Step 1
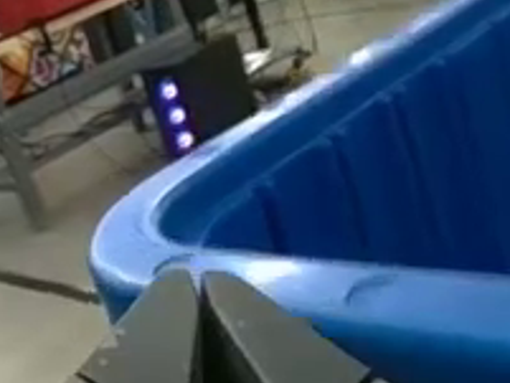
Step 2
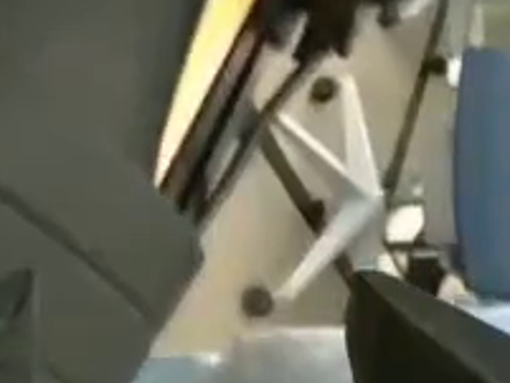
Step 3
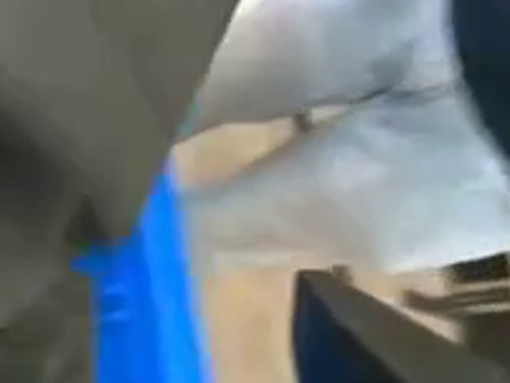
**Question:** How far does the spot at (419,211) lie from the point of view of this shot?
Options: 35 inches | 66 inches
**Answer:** 35 inches

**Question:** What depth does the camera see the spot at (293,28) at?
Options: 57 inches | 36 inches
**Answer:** 36 inches

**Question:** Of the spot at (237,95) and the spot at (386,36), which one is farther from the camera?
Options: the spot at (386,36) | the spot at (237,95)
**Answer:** the spot at (237,95)

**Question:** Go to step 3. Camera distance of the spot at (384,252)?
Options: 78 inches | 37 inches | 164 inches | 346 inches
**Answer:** 37 inches

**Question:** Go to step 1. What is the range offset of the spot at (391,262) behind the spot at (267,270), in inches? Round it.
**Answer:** 4 inches.

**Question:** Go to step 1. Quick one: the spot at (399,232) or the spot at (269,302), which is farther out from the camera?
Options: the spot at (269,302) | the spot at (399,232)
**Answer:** the spot at (399,232)

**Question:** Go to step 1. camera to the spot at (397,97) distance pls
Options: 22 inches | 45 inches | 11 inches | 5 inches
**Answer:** 11 inches

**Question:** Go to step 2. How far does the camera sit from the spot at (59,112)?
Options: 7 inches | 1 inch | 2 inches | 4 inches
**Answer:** 7 inches

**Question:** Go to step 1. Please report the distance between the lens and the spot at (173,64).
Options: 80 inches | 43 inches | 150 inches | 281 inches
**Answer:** 150 inches

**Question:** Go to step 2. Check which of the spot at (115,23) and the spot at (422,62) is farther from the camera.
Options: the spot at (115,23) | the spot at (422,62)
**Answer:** the spot at (422,62)

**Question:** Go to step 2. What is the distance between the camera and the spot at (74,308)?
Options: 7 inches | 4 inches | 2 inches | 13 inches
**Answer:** 7 inches

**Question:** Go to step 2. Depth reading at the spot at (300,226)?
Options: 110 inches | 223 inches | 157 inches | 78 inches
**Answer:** 78 inches

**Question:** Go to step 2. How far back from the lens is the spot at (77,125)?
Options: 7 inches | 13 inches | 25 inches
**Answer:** 7 inches

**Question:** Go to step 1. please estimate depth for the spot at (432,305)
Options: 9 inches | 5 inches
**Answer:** 5 inches

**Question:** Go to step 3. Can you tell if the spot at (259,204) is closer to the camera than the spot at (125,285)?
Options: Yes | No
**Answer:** No

